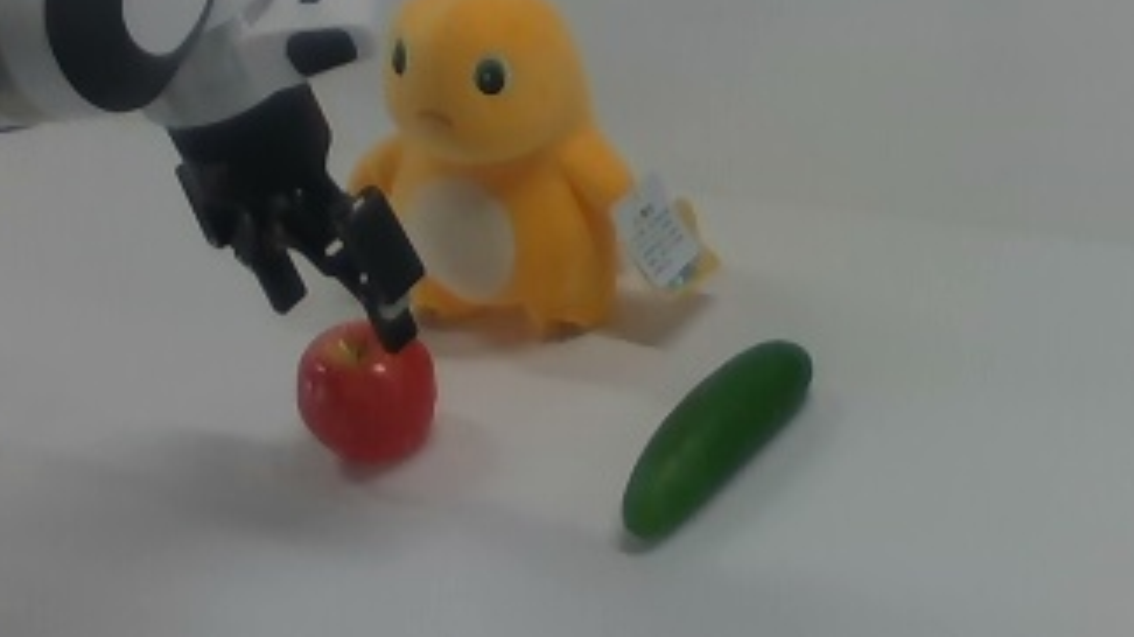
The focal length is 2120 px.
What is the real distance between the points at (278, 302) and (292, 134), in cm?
15.5
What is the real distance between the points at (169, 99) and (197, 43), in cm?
3.6
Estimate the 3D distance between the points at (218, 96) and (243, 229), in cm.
12.3
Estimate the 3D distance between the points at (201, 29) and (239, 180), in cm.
8.9
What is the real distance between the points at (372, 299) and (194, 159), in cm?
11.7
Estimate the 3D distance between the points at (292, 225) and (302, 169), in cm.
3.8
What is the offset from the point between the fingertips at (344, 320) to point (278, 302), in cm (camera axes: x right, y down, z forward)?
-4.0, -1.0, 1.7
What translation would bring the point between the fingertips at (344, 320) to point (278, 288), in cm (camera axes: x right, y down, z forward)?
-4.0, -1.7, 1.5
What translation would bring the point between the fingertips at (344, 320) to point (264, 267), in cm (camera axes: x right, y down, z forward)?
-4.5, -2.9, 0.4
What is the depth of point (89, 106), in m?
0.923
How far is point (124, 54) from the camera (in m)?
0.914
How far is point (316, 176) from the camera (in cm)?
108.4
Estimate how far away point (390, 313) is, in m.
1.120
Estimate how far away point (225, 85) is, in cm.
102.6
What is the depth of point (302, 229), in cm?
110.3
